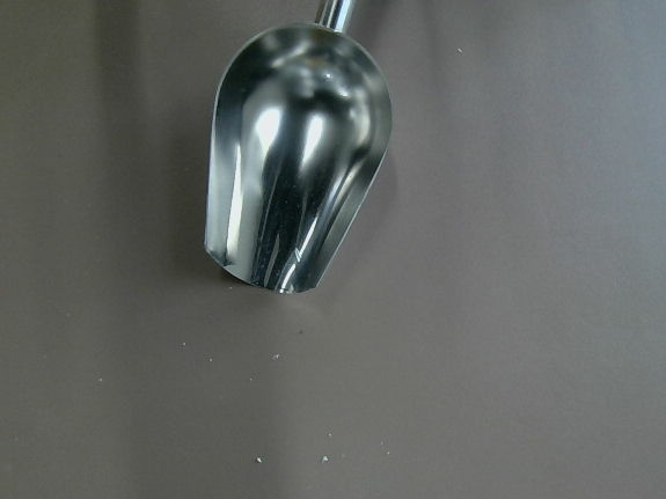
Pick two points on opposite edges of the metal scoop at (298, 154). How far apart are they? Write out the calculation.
True size ≈ 14.6 cm
Opposite edges: (286, 292), (311, 25)
Size in pixels = √((311 − 286)² + (292 − 25)²) = 268 px
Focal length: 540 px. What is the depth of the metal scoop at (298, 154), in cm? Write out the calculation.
Distance = focal length × true size ÷ size in pixels = 540 × 14.6 ÷ 268 = 29.4 cm
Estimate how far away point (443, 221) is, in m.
0.33
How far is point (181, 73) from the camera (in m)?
0.33
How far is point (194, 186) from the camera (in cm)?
32.8
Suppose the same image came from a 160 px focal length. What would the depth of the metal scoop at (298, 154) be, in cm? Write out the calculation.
Distance = focal length × true size ÷ size in pixels = 160 × 14.6 ÷ 268 = 8.7 cm
